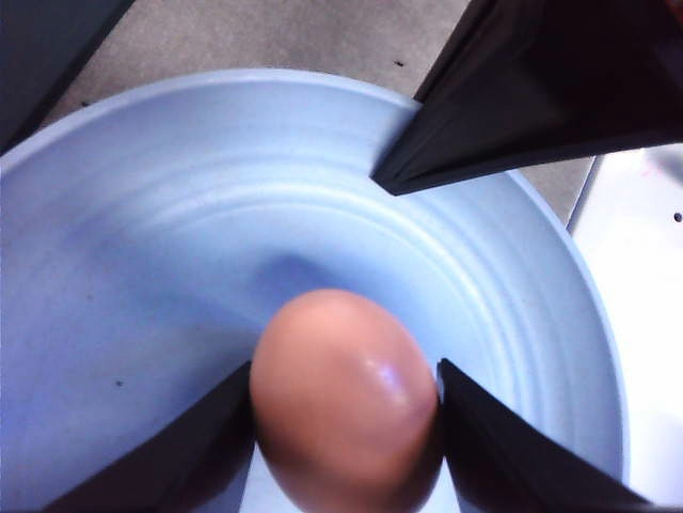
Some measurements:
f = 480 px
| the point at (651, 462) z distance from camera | 26 cm |
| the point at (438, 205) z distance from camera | 16 cm |
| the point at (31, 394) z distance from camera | 12 cm |
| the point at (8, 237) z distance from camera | 11 cm |
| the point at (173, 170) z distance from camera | 13 cm |
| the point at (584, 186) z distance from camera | 28 cm |
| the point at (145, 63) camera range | 25 cm |
